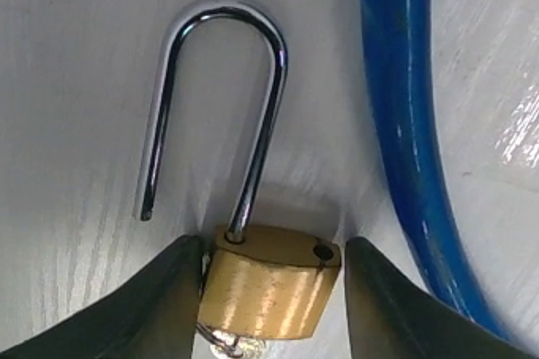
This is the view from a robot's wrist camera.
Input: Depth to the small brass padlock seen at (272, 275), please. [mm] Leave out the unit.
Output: 135
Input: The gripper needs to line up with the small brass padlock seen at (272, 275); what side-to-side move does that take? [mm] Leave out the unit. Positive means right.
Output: 1
